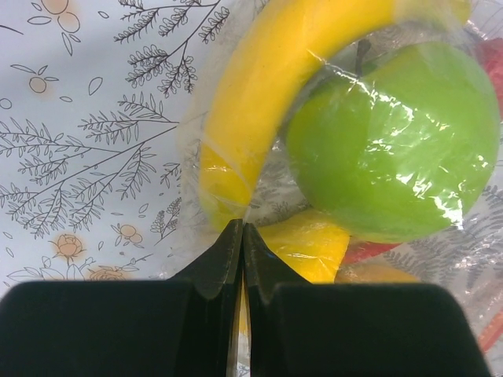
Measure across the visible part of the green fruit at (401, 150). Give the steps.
Real size ~ 7.4 cm
Edges: (367, 66), (434, 232)
Size in the image = sqrt((434 - 367)**2 + (232 - 66)**2) = 179 px
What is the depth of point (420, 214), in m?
0.124
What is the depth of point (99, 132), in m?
0.170
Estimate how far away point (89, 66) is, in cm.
15.3
